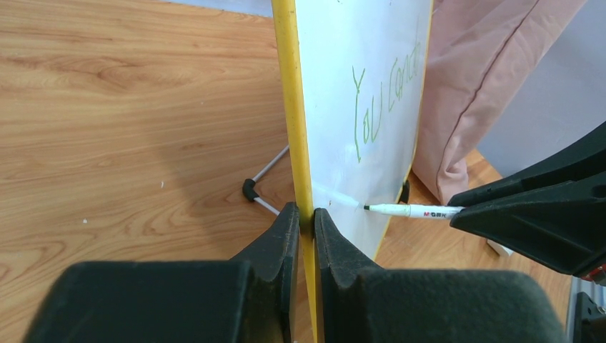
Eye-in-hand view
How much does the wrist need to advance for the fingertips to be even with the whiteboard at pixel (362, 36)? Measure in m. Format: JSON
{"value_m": 0.079}
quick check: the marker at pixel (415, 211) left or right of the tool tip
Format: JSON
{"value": "right"}
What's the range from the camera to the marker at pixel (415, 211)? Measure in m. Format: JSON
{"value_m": 0.220}
